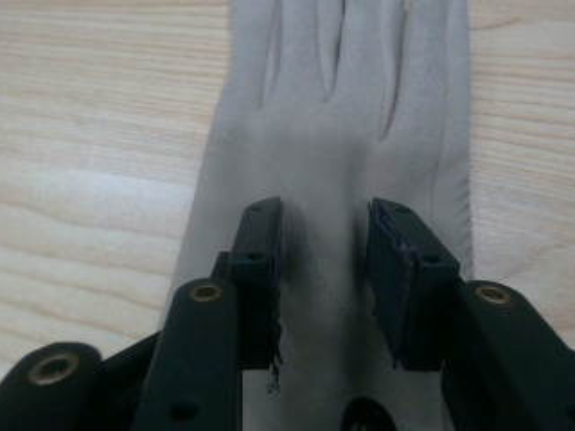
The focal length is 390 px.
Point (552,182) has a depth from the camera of 13 centimeters.
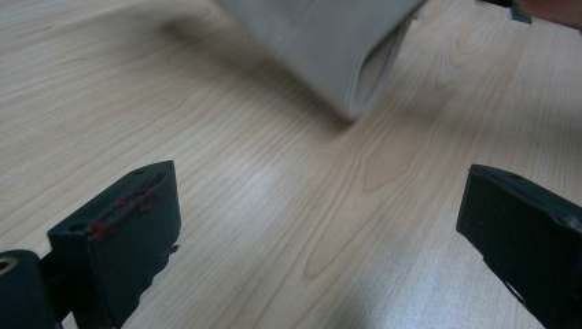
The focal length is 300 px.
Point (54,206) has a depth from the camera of 14 centimeters.
